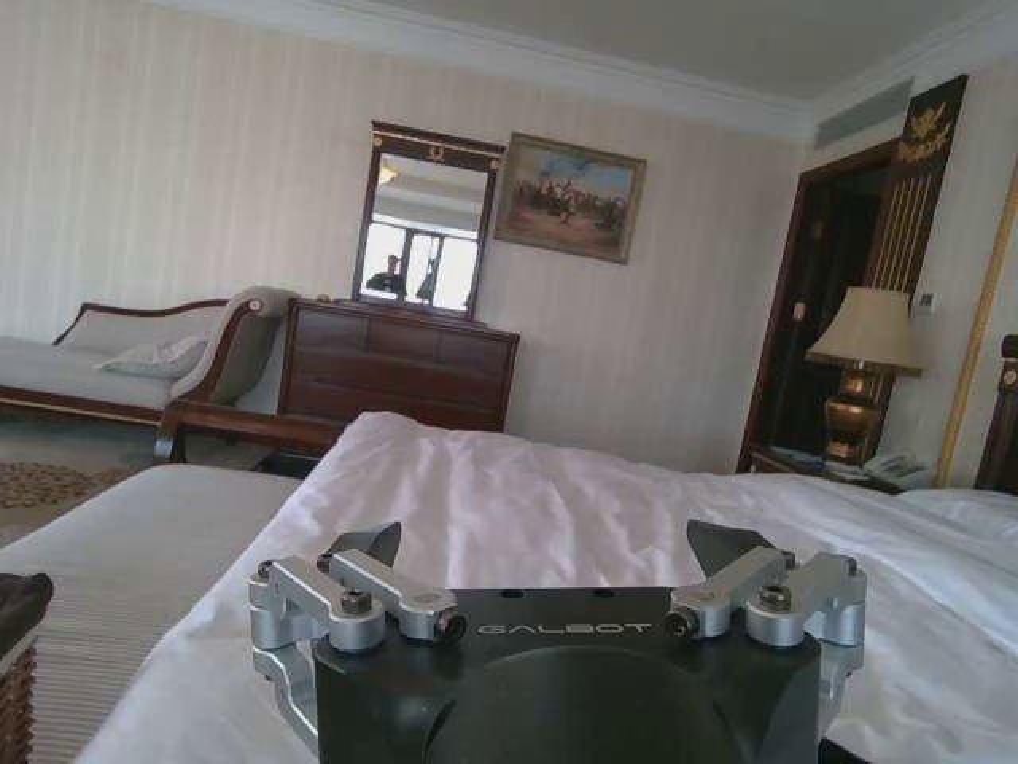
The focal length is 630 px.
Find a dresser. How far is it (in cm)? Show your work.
Pixel: (358, 357)
Opposite edges: (284, 354), (509, 388)
Size in the image = √((509 - 284)² + (388 - 354)²) = 228 px
True size ≈ 113.7 cm
Depth = focal length · true size / size in the image = 630 · 113.7 / 228 = 314.2 cm
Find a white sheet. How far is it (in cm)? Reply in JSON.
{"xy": [500, 510], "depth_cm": 108.1}
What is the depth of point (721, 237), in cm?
375.9
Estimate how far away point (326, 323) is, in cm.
310.6
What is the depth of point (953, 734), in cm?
64.7
